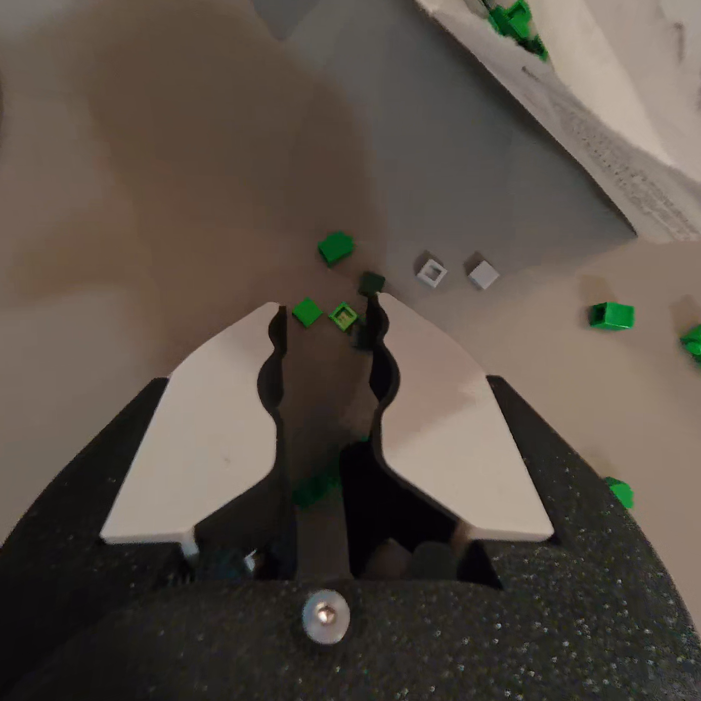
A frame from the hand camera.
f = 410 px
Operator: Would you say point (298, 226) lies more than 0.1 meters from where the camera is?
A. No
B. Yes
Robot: B. Yes
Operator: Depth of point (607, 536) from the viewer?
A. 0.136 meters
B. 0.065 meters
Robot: B. 0.065 meters
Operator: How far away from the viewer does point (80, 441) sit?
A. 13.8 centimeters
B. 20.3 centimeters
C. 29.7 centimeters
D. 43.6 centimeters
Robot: A. 13.8 centimeters
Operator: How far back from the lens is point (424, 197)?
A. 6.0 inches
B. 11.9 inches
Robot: A. 6.0 inches
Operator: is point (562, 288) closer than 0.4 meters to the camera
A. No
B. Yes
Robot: B. Yes
